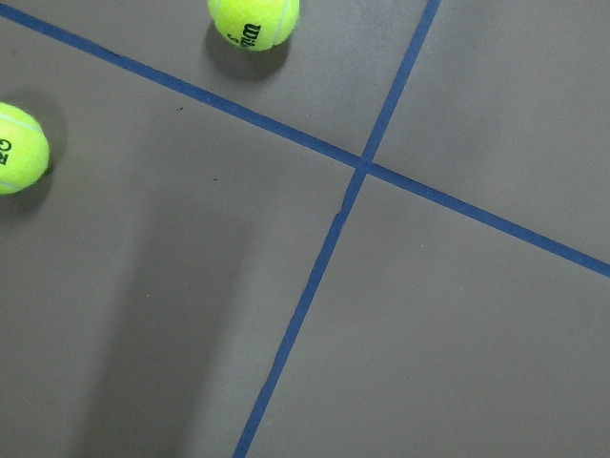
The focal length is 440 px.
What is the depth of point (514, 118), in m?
0.373
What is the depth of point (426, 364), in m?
0.375
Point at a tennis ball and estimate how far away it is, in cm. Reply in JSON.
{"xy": [253, 24], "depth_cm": 31.4}
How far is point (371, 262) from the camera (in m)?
0.372
